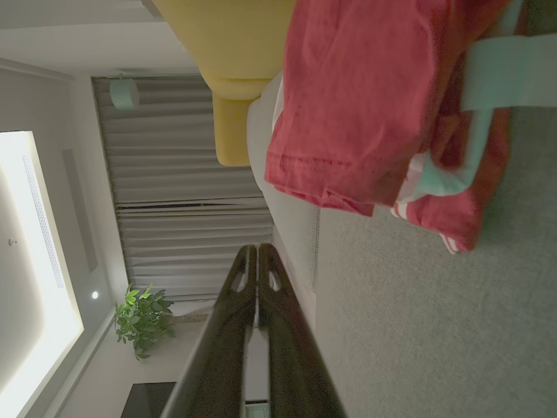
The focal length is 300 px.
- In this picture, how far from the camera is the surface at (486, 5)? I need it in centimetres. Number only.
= 10.3
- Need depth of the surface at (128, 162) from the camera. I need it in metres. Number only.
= 3.553
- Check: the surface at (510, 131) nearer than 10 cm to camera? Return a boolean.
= False
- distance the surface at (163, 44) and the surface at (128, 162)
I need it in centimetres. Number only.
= 192.9
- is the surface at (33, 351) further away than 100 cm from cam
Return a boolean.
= True
